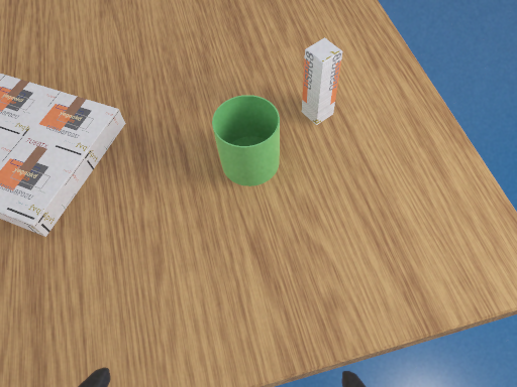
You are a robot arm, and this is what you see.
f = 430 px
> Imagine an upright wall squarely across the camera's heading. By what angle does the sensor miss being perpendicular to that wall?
approximately 30 deg
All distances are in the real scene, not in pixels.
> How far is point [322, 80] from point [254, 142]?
approximately 0.09 m
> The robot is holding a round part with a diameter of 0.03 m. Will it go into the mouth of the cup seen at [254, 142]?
yep
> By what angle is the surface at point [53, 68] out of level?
approximately 0 deg
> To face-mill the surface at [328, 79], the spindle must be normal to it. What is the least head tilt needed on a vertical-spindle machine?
approximately 90 deg
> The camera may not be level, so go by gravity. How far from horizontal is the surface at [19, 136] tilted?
approximately 0 deg
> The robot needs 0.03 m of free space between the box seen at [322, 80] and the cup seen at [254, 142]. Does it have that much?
yep
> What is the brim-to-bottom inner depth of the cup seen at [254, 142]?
approximately 0.06 m
